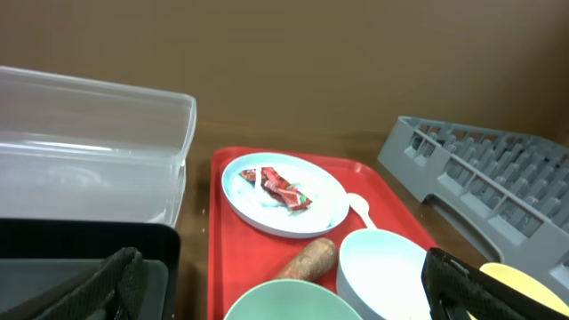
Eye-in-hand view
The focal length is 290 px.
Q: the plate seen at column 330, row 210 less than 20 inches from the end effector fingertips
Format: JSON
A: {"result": true}
